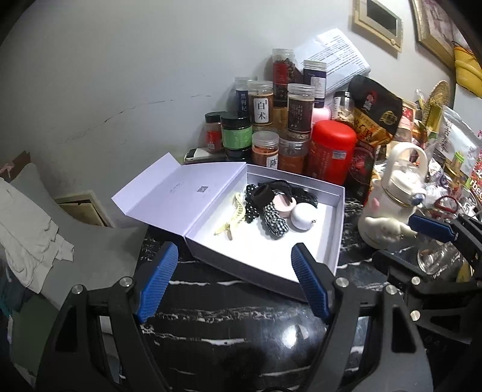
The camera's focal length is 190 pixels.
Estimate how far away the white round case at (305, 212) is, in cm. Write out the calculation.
Actual size ≈ 5.2 cm
Opposite edges: (297, 229), (310, 203)
Apparent size = sqrt((310 - 297)^2 + (229 - 203)^2) = 29 px
Distance from the camera = focal length * actual size / apparent size = 190 * 5.2 / 29 = 34.1 cm
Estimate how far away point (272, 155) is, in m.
0.385
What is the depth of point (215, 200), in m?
0.331
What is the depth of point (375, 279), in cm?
22.7
